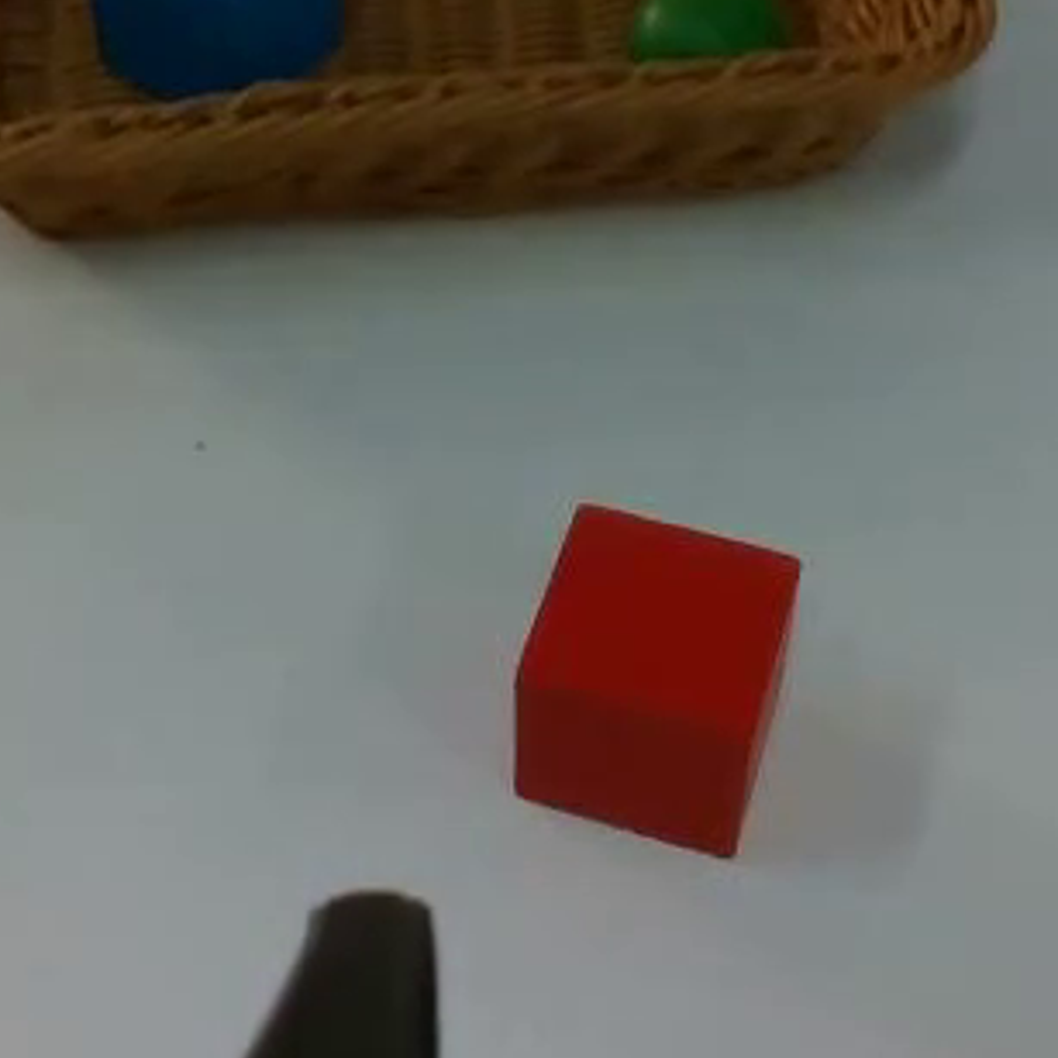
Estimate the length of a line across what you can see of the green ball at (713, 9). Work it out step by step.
Real size ≈ 3.8 cm
Edge pixels: (636, 14), (777, 6)
Apparent size = √((777 − 636)² + (14 − 6)²) = 141 px
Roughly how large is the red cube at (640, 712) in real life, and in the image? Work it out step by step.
Real size ≈ 6.4 cm
Edge pixels: (609, 821), (693, 533)
Apparent size = √((693 − 609)² + (821 − 533)²) = 300 px
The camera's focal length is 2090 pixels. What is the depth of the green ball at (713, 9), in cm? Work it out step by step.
Depth = focal length × real size ÷ apparent size = 2090 × 3.8 ÷ 141 = 56.3 cm
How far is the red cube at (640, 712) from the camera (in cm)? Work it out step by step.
Depth = focal length × real size ÷ apparent size = 2090 × 6.4 ÷ 300 = 44.6 cm
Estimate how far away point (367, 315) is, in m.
0.553
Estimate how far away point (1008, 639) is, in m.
0.480
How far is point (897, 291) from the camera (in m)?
0.554
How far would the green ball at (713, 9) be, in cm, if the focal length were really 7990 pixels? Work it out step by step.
Depth = focal length × real size ÷ apparent size = 7990 × 3.8 ÷ 141 = 215.3 cm
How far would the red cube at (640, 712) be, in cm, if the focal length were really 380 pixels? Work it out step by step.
Depth = focal length × real size ÷ apparent size = 380 × 6.4 ÷ 300 = 8.1 cm
